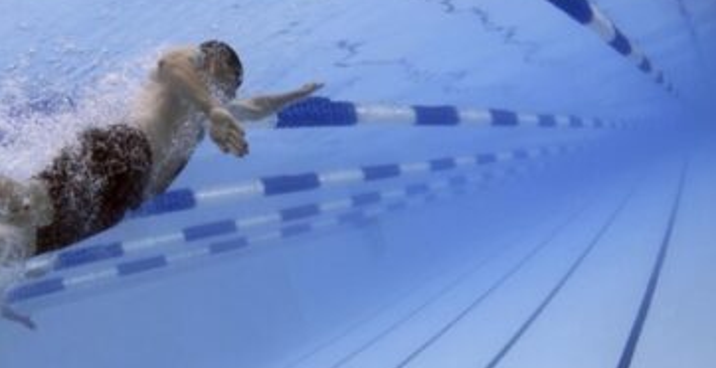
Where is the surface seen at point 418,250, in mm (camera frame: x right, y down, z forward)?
(1040, 1187, 15017)

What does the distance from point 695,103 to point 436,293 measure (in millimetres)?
20434

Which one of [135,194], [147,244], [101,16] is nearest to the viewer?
[135,194]

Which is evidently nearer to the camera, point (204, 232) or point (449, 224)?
point (204, 232)

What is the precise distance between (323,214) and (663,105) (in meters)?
17.8

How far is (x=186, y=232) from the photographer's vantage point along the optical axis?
8.55 m

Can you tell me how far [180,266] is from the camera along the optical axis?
9.19 meters

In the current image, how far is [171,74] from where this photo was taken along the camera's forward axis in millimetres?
3199

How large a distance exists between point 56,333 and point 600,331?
16.3 ft

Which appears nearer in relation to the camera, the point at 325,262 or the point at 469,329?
the point at 469,329

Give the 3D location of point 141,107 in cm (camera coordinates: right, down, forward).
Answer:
(-86, -30, 319)

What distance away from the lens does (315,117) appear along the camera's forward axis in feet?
19.1

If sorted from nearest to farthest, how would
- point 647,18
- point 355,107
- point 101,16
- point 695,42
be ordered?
point 101,16, point 355,107, point 647,18, point 695,42

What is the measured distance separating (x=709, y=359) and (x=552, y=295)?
10.7 feet

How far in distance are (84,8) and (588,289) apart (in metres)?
4.38

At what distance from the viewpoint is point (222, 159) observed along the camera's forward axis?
7623 mm

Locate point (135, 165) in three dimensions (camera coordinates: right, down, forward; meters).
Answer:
(-0.84, -0.07, 3.05)

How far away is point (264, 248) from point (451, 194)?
7019 mm

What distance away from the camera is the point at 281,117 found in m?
5.40

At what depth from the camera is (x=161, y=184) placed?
11.3 ft

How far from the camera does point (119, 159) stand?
2961mm

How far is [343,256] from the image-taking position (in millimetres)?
12750

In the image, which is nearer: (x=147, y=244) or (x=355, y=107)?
(x=355, y=107)
